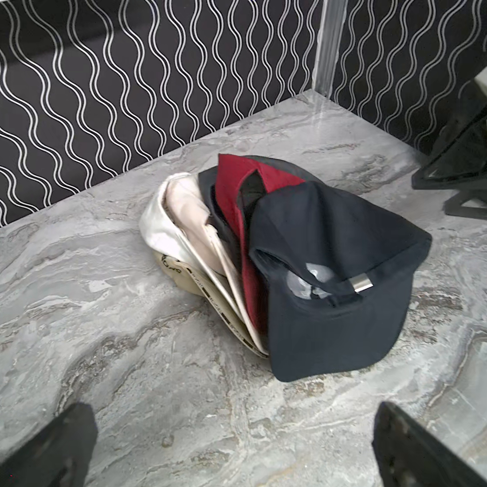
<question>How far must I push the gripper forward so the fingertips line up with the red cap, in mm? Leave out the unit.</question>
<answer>274</answer>
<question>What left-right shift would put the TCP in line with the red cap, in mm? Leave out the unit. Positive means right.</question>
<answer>+5</answer>
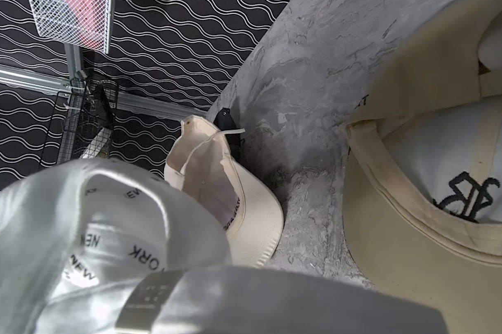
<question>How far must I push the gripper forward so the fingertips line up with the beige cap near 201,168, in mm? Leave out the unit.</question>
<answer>395</answer>
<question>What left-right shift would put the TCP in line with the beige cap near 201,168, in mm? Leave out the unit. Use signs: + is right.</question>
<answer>-125</answer>
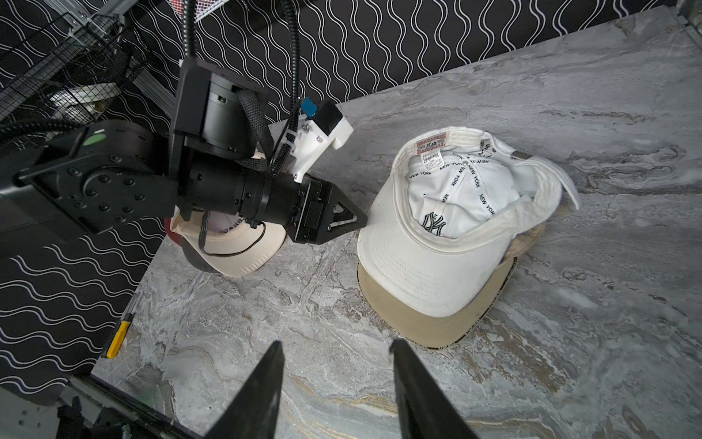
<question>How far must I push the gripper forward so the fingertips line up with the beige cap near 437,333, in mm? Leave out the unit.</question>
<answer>141</answer>
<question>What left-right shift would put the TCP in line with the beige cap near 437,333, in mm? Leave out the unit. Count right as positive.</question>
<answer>+114</answer>
